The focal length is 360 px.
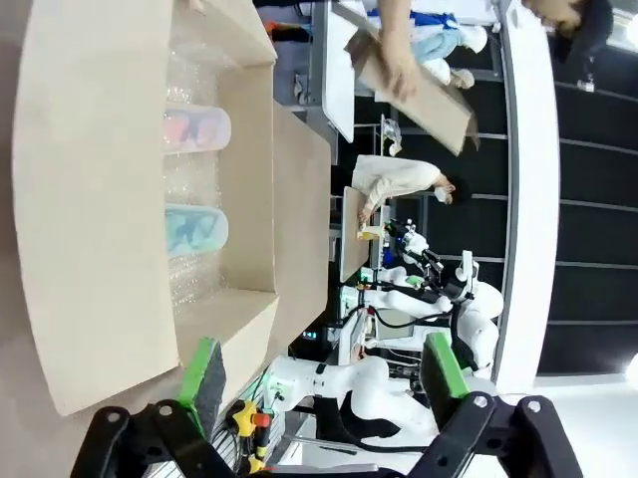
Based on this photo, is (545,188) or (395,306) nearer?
(395,306)

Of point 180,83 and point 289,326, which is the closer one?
point 180,83

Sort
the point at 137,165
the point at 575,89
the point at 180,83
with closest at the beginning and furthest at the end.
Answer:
the point at 137,165 → the point at 180,83 → the point at 575,89

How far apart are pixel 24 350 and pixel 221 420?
0.730 metres

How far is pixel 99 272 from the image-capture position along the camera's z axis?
0.742 feet

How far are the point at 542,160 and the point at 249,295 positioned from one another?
4909 mm

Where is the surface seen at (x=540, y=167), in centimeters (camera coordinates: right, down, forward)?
(298.2, -102.8, 414.7)

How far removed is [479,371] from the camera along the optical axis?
36.45 inches

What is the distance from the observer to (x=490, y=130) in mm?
4518

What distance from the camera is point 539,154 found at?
4127 mm

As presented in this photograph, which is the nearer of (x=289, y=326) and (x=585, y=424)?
(x=289, y=326)

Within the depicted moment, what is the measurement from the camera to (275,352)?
0.820 meters

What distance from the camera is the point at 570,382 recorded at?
4.220 metres

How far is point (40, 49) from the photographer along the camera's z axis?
155 millimetres

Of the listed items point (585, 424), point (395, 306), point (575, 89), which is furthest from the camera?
point (575, 89)

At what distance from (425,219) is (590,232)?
248.6 centimetres

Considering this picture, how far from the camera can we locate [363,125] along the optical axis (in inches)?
190.29

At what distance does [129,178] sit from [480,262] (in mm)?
5172

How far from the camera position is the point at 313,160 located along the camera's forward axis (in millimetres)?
1045

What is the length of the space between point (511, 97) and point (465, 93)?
0.686 meters

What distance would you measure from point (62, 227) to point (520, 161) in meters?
5.058

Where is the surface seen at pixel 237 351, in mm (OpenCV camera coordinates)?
(-96, 128, 413)

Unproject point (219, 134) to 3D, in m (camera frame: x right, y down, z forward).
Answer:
(-0.136, -0.151, 0.473)
